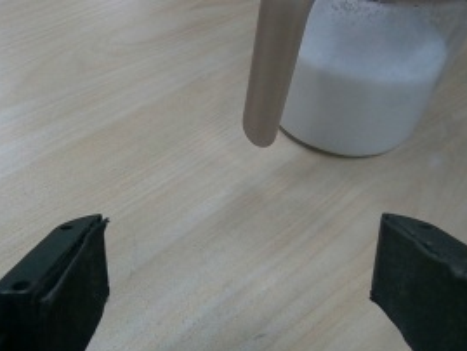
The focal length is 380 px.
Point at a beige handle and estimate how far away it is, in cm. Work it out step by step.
Position in the image: (266, 94)
Endpoints: (252, 63), (291, 74)
Span in the image = √((291 − 252)² + (74 − 63)²) = 41 px
Actual span ≈ 1.5 cm
Distance from the camera = focal length × actual span / span in the image = 380 × 1.5 / 41 = 13.9 cm
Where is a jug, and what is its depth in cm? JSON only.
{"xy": [361, 72], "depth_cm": 15.4}
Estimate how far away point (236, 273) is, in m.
0.151
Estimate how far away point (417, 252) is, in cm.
8.1
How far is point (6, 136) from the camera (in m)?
0.194
